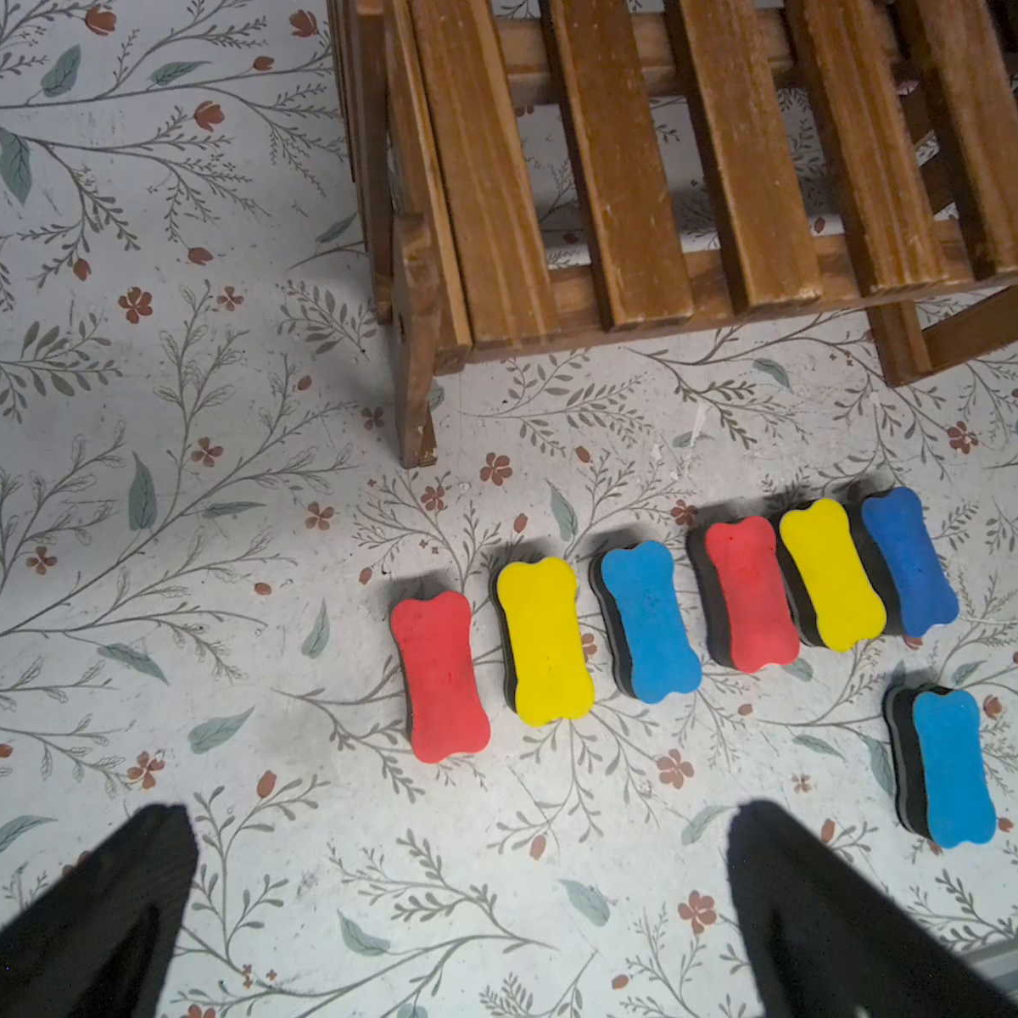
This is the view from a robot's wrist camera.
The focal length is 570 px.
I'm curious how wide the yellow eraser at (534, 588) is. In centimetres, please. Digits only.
3.4

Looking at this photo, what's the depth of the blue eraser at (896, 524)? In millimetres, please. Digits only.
294

